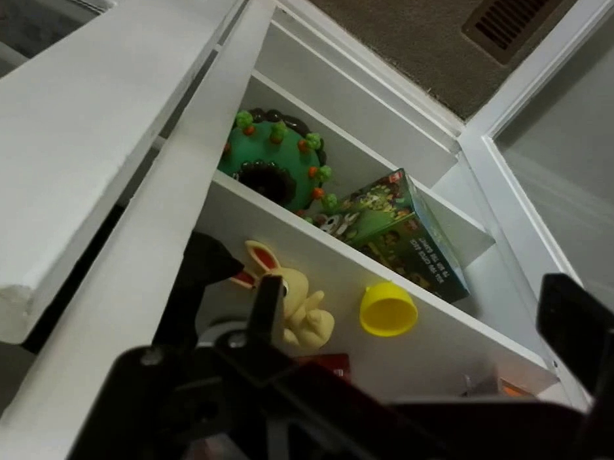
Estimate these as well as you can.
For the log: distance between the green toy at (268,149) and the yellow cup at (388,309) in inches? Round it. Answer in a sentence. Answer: The 3D distance between the green toy and the yellow cup comes to 12 in.
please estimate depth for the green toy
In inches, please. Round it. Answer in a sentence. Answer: The green toy lies at roughly 26 in from the camera.
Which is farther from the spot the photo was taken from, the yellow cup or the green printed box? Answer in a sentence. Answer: Ranking the yellow cup and the green printed box by depth, the farther comes out as the green printed box.
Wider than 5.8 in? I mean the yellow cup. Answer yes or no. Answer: No
